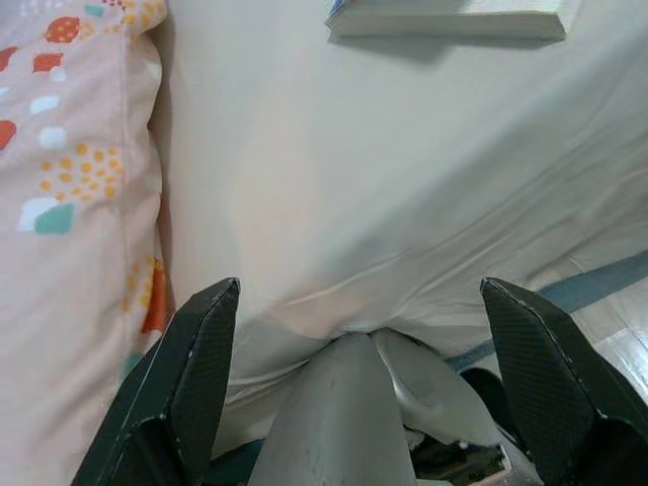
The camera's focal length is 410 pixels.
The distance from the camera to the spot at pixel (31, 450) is 22.7 cm.
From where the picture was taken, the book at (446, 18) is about 23.3 cm away.
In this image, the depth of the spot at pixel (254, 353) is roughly 27.1 cm.
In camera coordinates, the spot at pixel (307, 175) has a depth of 25.1 cm.
